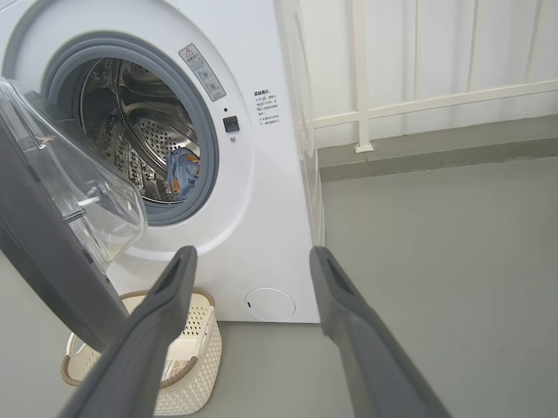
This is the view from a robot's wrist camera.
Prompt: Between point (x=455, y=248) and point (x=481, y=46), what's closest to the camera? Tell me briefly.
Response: Point (x=455, y=248), by the look of it.

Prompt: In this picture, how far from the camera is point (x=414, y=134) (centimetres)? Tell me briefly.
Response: Close to 126.5 cm.

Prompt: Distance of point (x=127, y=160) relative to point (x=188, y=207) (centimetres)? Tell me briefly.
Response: Just about 33.6 cm.

